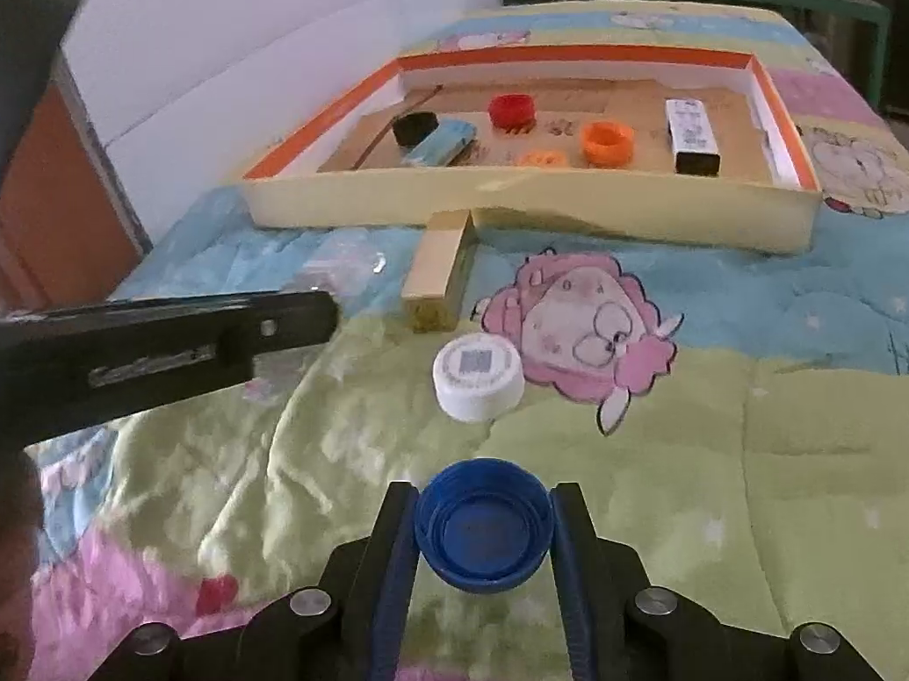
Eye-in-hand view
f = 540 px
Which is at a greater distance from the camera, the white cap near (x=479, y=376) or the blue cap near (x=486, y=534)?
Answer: The white cap is more distant.
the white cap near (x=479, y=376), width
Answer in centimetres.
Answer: Around 2.9 centimetres across.
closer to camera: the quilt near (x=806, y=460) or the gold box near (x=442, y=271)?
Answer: That's the quilt.
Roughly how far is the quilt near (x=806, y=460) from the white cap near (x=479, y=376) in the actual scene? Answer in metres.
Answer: It's about 0.108 metres.
